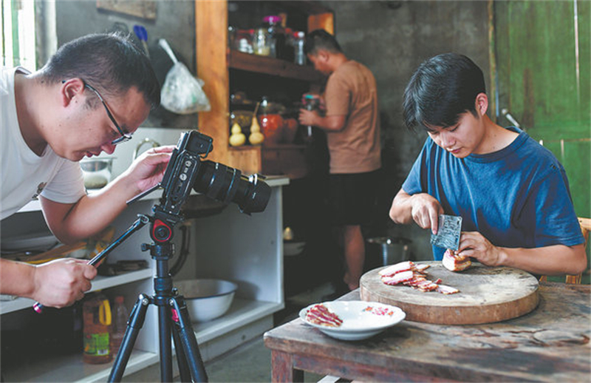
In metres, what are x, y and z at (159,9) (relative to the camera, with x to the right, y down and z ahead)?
(-0.82, -1.10, 3.20)

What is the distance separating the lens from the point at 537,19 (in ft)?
12.7

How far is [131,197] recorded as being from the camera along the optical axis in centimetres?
165

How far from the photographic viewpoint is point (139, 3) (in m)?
3.07

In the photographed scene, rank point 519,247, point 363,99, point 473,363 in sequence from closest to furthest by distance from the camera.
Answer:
point 473,363, point 519,247, point 363,99

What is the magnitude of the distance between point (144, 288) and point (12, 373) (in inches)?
24.4

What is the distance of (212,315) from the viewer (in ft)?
9.30

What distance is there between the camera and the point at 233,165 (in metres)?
3.29

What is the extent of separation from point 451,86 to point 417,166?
41 cm

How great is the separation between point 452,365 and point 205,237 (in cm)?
273

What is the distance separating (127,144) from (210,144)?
178cm

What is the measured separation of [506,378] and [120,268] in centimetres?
188

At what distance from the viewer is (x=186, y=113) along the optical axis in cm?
320

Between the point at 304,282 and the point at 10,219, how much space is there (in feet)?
7.54

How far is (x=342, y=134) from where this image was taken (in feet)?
12.2

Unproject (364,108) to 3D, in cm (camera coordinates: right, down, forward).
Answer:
(49, -58, 373)

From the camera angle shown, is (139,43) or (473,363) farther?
(139,43)

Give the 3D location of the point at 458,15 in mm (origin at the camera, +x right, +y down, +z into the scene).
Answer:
(1316, -1423, 4285)

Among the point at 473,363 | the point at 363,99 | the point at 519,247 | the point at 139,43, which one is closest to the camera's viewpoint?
the point at 473,363

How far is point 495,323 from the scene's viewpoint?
3.62 feet

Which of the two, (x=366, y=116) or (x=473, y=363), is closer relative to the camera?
(x=473, y=363)

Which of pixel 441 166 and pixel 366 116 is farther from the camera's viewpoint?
pixel 366 116

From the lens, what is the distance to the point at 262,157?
10.8ft
